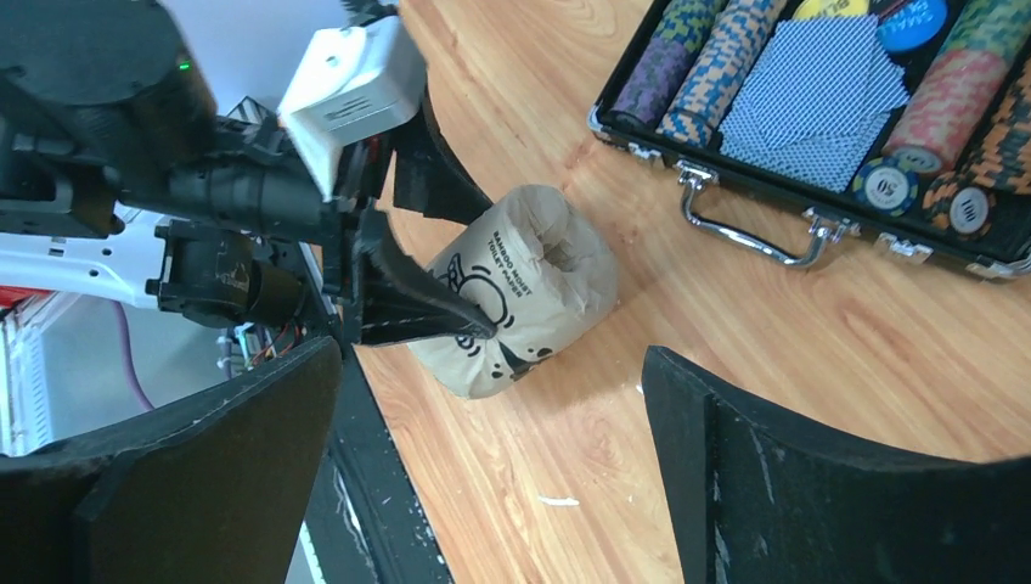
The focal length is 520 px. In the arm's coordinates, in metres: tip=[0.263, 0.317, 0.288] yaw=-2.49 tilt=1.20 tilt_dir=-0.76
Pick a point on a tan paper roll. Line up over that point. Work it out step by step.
Tan paper roll: at (528, 262)
Going straight down, the gripper lands at: (646, 408)
Gap right in the image: about -0.034 m
Gap up in the image: about 0.070 m
Image right, in the arm's axes = (cos(yaw), sin(yaw)) = (cos(-2.49), sin(-2.49)) = (-0.795, -0.606)
Image up, in the arm's axes = (-sin(yaw), cos(yaw)) = (0.606, -0.795)
Move = gap right * image right + gap up * image up = -0.034 * (-0.795, -0.606) + 0.070 * (0.606, -0.795) = (0.069, -0.035) m
New position = tip + move = (0.263, 0.317) + (0.069, -0.035) = (0.332, 0.282) m
Distance to move = sqrt(0.069^2 + (-0.035)^2) = 0.077 m
Lined up already (within 0.02 m)? 0.077 >= 0.02, so no
